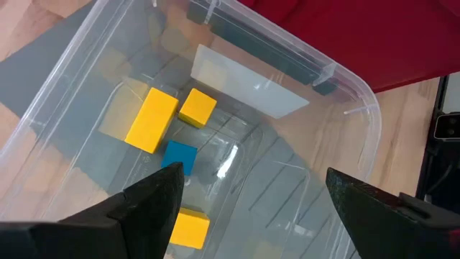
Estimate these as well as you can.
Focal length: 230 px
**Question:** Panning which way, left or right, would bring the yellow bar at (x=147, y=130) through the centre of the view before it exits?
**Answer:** left

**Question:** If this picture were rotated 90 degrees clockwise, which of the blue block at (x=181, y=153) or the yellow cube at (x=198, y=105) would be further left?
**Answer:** the blue block

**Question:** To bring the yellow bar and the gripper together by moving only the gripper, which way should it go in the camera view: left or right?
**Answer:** left

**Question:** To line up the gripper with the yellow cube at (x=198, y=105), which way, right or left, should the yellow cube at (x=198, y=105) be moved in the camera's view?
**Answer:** right

